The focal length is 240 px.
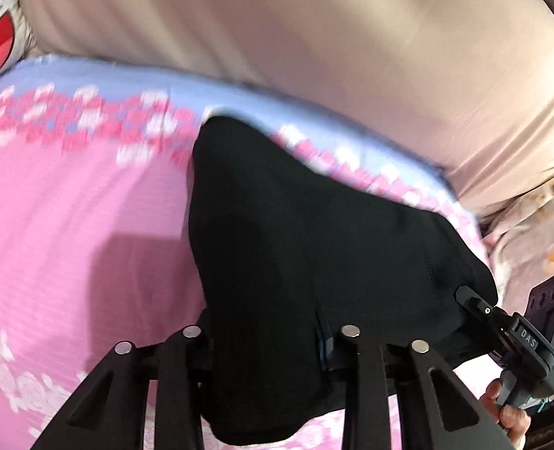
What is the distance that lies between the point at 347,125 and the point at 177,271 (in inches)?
15.15

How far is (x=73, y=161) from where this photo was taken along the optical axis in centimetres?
16.0

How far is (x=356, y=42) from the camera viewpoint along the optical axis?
0.686 ft

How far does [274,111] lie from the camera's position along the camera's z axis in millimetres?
338

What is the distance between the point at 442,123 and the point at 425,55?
0.148 metres

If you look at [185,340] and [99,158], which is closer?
[185,340]

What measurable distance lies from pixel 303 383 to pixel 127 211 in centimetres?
17.5

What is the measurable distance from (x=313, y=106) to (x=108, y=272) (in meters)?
0.374

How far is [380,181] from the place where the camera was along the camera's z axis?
0.369 meters

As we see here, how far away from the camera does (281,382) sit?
69 millimetres

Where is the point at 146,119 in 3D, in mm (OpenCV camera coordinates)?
(-153, -126, 228)

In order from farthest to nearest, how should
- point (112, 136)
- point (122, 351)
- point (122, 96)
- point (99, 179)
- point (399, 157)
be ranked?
1. point (399, 157)
2. point (122, 96)
3. point (112, 136)
4. point (99, 179)
5. point (122, 351)

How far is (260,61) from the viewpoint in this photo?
27.4 cm

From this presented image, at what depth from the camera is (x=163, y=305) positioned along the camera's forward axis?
14.1 centimetres

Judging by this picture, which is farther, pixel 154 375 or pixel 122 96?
pixel 122 96

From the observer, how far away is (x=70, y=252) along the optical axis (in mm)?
123

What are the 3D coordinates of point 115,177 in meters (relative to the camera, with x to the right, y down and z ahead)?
(-0.145, -0.043, 0.173)

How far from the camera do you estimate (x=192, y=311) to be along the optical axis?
0.486 feet

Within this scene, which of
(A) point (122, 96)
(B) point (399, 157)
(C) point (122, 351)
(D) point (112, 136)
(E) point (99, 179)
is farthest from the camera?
(B) point (399, 157)

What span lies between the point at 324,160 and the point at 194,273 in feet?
0.802

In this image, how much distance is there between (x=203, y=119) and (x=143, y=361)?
278 mm

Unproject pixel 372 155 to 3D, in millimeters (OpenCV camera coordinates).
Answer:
(176, -129, 398)
